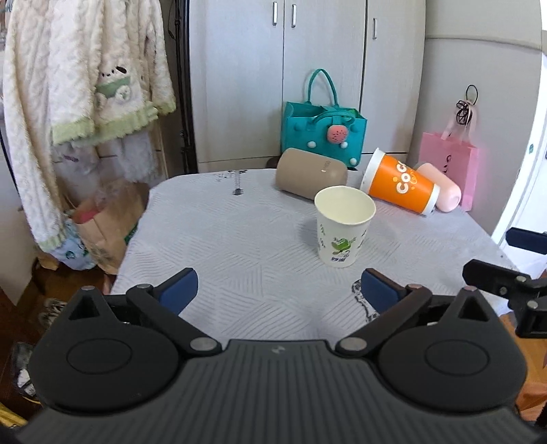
The distance from the camera to the surface at (323, 120) is 80.8 cm.
Measured in 3D, the distance from the surface at (206, 122) to the surface at (337, 176) is 71.2 cm.
In the depth comparison of the surface at (96, 228) and the surface at (130, 34), the closer one is the surface at (130, 34).
In camera coordinates, the surface at (109, 82) has a depth of 48.2 cm.
Measured from the camera, the farther of the surface at (337, 176) and the surface at (488, 276) is the surface at (337, 176).
